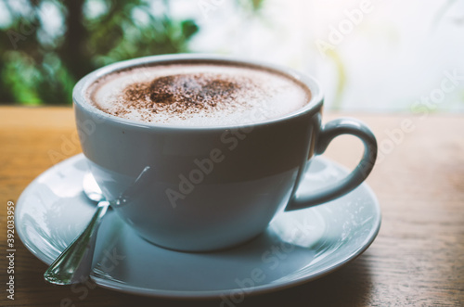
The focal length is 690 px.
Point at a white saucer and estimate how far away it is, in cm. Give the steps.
Pixel: (199, 271)
Edge pixels: (19, 232), (367, 246)
Apparent size = √((367 - 19)² + (246 - 232)²) = 348 px
Actual size ≈ 14.3 cm
Distance from the camera = focal length · actual size / apparent size = 690 · 14.3 / 348 = 28.4 cm
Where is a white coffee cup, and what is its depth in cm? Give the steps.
Pixel: (210, 166)
Edge pixels: (90, 163), (371, 166)
Apparent size = √((371 - 90)² + (166 - 163)²) = 281 px
Actual size ≈ 11.0 cm
Distance from the camera = focal length · actual size / apparent size = 690 · 11.0 / 281 = 27.0 cm
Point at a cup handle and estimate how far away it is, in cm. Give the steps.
Pixel: (353, 175)
Edge pixels: (307, 207), (365, 124)
Apparent size = √((365 - 307)² + (207 - 124)²) = 101 px
Actual size ≈ 4.2 cm
Distance from the camera = focal length · actual size / apparent size = 690 · 4.2 / 101 = 28.7 cm
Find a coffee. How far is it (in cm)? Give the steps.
Pixel: (199, 94)
Edge pixels: (87, 94), (310, 95)
Apparent size = √((310 - 87)² + (95 - 94)²) = 223 px
Actual size ≈ 9.9 cm
Distance from the camera = focal length · actual size / apparent size = 690 · 9.9 / 223 = 30.6 cm
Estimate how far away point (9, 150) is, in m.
0.381
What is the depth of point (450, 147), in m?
0.409
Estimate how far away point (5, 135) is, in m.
0.401
